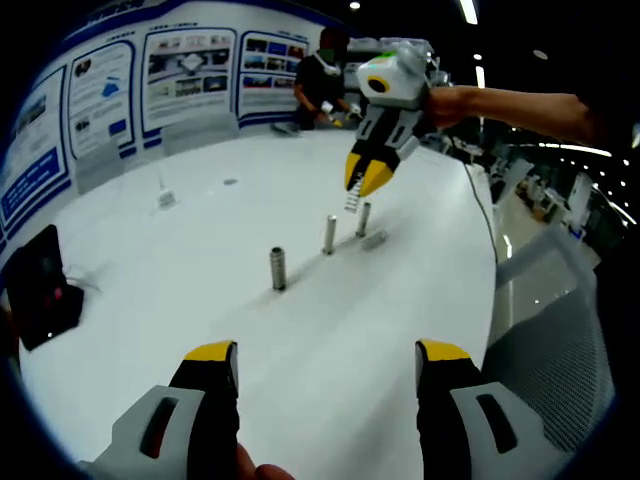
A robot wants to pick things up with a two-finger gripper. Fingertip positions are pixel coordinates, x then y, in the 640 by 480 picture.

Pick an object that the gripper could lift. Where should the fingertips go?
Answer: [[265, 271], [290, 273]]

